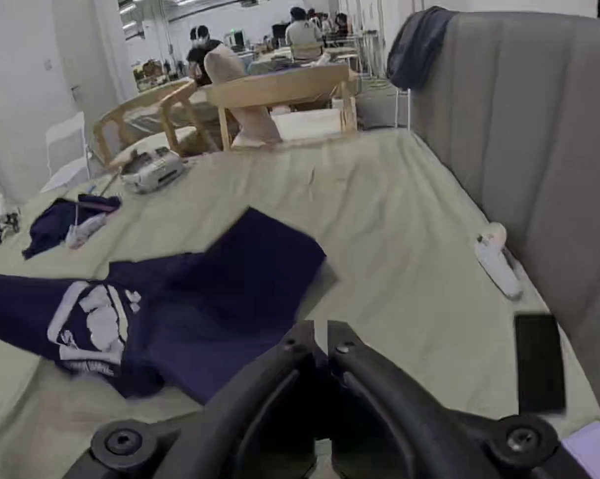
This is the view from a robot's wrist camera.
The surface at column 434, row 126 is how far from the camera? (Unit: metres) It's roughly 0.543 metres from the lens.
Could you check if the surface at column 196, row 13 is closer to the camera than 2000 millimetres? no
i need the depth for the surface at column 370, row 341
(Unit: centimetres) About 34.2 centimetres from the camera.
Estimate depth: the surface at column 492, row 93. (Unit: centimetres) About 30.5 centimetres from the camera.
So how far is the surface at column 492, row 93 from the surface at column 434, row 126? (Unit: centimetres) Looks like 24.2 centimetres.
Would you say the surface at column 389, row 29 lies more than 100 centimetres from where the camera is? yes
